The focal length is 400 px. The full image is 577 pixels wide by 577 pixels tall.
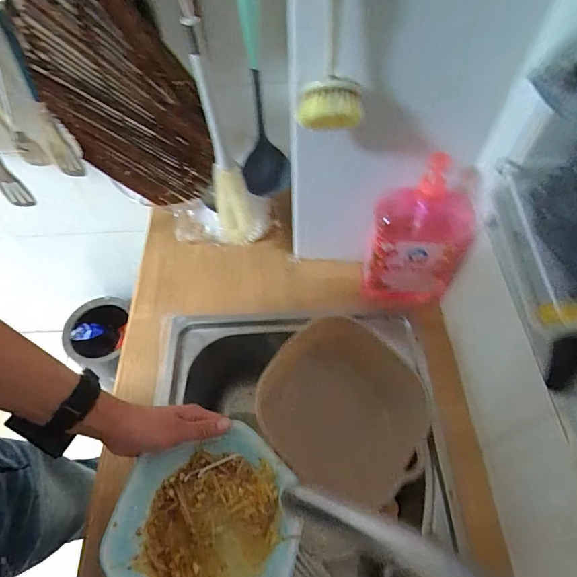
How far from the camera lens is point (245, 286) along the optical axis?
2.534 feet

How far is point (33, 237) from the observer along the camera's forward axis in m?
1.043

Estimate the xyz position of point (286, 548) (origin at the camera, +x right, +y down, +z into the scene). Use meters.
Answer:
(-0.002, 0.269, 0.411)

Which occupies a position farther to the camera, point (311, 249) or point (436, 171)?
point (311, 249)

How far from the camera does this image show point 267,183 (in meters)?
0.651

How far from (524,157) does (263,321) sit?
0.449 metres

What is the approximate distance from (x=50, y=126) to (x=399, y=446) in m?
0.679

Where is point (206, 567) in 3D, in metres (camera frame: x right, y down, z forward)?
(-0.085, 0.289, 0.411)

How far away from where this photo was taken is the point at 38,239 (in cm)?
104.9

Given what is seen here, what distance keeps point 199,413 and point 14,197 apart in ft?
1.528

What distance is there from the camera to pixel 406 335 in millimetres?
662

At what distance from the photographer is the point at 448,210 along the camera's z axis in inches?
22.91

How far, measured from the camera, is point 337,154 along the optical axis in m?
0.592

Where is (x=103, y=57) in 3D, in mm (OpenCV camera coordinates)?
(-224, -280, 482)

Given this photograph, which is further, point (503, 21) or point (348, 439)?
point (348, 439)

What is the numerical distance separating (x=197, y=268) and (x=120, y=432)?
15.86 inches

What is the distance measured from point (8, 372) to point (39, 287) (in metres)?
0.965

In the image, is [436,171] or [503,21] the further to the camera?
[436,171]

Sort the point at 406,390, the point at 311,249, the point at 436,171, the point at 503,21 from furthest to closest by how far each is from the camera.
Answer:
the point at 311,249
the point at 406,390
the point at 436,171
the point at 503,21

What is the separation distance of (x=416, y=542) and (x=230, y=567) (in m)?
0.275

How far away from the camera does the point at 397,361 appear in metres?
0.619

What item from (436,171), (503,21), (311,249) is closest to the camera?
(503,21)

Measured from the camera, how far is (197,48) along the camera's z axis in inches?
18.02
